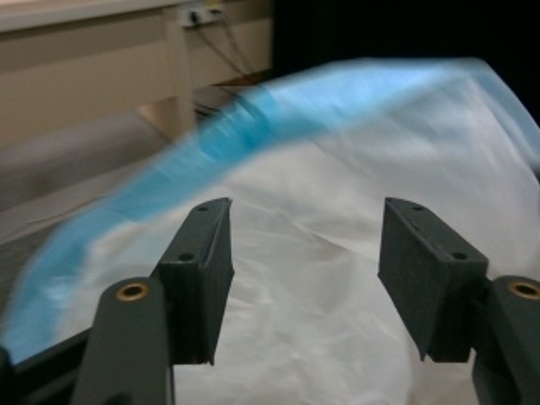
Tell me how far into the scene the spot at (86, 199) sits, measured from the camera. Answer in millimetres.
1537
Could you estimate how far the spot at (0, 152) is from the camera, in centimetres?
178.6
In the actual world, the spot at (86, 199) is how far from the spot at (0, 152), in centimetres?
63.4
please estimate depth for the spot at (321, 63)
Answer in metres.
1.340
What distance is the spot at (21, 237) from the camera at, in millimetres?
1371
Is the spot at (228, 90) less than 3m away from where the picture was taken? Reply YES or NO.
YES
